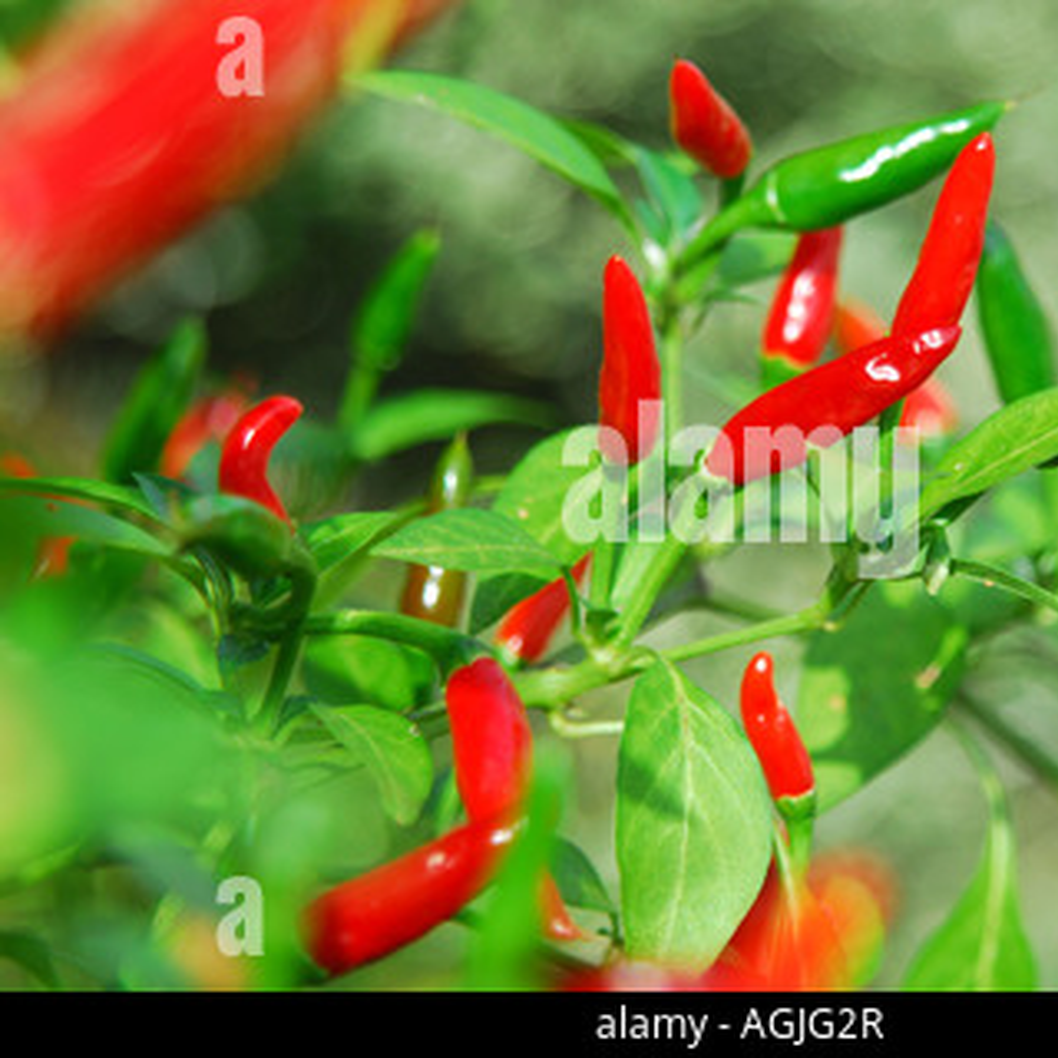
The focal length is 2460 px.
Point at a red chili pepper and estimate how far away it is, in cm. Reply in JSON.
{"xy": [824, 405], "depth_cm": 27.1}
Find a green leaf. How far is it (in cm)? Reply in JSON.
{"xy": [686, 821], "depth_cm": 26.3}
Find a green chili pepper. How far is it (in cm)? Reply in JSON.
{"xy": [848, 176], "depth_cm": 30.1}
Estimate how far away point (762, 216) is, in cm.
30.6
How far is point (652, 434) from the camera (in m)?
0.287
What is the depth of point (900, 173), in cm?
29.9
